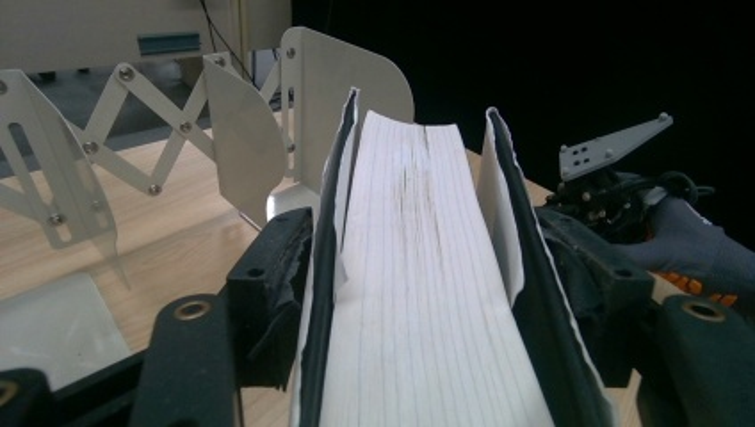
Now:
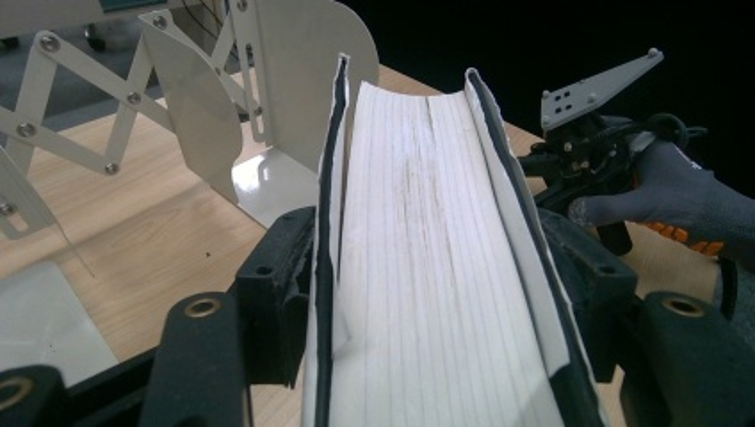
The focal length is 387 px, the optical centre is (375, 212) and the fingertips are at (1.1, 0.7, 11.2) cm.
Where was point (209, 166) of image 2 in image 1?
[241, 195]
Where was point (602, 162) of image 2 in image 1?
[618, 213]
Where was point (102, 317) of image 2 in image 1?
[130, 330]
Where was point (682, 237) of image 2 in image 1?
[697, 289]
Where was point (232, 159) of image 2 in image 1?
[269, 188]
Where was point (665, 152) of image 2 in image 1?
[676, 207]
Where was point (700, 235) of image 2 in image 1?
[714, 287]
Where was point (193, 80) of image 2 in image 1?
[238, 115]
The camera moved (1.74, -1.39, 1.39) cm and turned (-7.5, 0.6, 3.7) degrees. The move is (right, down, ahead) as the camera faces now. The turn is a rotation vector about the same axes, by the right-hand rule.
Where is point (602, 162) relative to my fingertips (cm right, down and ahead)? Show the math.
In image 1: (618, 213)
Lens distortion: small
Corrected for the turn = (618, 213) rotated by (7.5, -0.6, -3.7) degrees = (613, 147)
Parallax in y = 147 - 162 = -15 px
Pixels from centre = 147 - 212 = -65 px
Depth = (focal length * move down - pixels from centre * move ahead) / parallax = (387 * (-1.39) - (-65) * 1.39) / (-15) = (-537.93 - (-90.35)) / (-15) = -447.58 / (-15) = 29.8 cm
Right of the camera ≈ 17.6 cm
Down from the camera ≈ -3.9 cm
From the fingertips = (right, down, depth) - fingertips = (17.6, -3.9, 29.8) - (1.1, 0.7, 11.2) = (16.5, -4.6, 18.6) cm
Would the fingertips close on that exact spot? no
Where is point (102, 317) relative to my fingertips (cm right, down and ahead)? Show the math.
In image 1: (130, 330)
Lens distortion: small
Corrected for the turn = (130, 330) rotated by (7.5, -0.6, -3.7) degrees = (139, 292)
Parallax in x = 139 - 102 = 37 px
Pixels from centre = 139 - 375 = -236 px
Depth = (focal length * move right - pixels from centre * move ahead) / parallax = (387 * 1.74 - (-236) * 1.39) / 37 = (673.38 - (-328.04)) / 37 = 1001.42 / 37 = 27.1 cm
Right of the camera ≈ -19.4 cm
Down from the camera ≈ 7.4 cm
From the fingertips = (right, down, depth) - fingertips = (-19.4, 7.4, 27.1) - (1.1, 0.7, 11.2) = (-20.5, 6.7, 15.9) cm
Would the fingertips close on that exact spot? no
